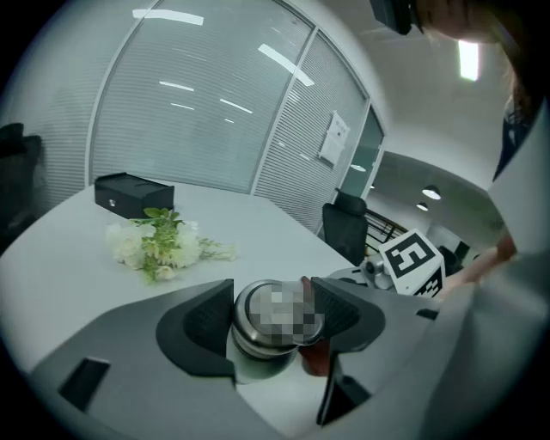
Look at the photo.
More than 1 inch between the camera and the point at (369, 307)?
yes
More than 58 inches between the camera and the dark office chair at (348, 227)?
no
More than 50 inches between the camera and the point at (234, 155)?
no
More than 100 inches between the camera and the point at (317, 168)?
no
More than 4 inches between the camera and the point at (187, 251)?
yes
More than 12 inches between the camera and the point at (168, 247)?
no
